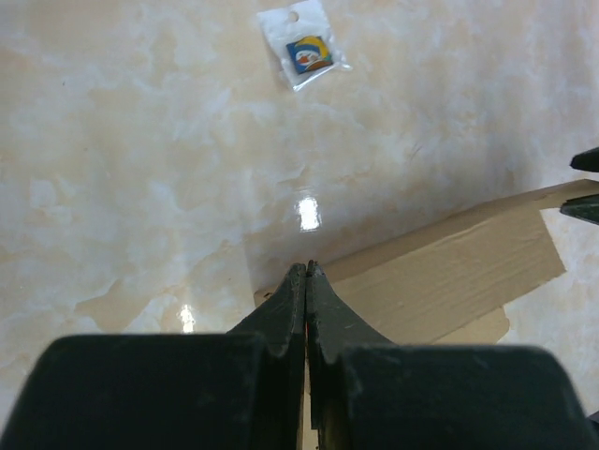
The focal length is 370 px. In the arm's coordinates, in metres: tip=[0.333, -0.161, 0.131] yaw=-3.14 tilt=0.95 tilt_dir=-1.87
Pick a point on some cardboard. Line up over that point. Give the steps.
Cardboard: at (437, 283)
Going straight down, the gripper lands at: (244, 255)
Offset right in the picture ≈ 0.088 m
Offset up in the picture ≈ -0.012 m
Picture right, in the arm's axes = (cos(yaw), sin(yaw)) = (cos(-3.14), sin(-3.14)) = (-1.000, -0.002)
Picture up, in the arm's axes = (-sin(yaw), cos(yaw)) = (0.002, -1.000)
Move = offset right × picture right + offset up × picture up = 0.088 × (-1.000, -0.002) + (-0.012) × (0.002, -1.000) = (-0.088, 0.012) m
New position = tip + move = (0.333, -0.161) + (-0.088, 0.012) = (0.245, -0.149) m
Distance to move = √((-0.088)² + 0.012²) = 0.089 m
Already lined up (within 0.02 m)? 0.089 ≥ 0.02, so no
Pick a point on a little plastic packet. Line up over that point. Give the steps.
Little plastic packet: at (298, 33)
Going straight down, the gripper lands at: (244, 255)
Offset right in the picture ≈ 0.036 m
Offset up in the picture ≈ 0.160 m
Picture right, in the arm's axes = (cos(yaw), sin(yaw)) = (cos(-3.14), sin(-3.14)) = (-1.000, -0.002)
Picture up, in the arm's axes = (-sin(yaw), cos(yaw)) = (0.002, -1.000)
Move = offset right × picture right + offset up × picture up = 0.036 × (-1.000, -0.002) + 0.160 × (0.002, -1.000) = (-0.036, -0.160) m
New position = tip + move = (0.333, -0.161) + (-0.036, -0.160) = (0.297, -0.321) m
Distance to move = √((-0.036)² + (-0.160)²) = 0.164 m
Already lined up (within 0.02 m)? 0.164 ≥ 0.02, so no
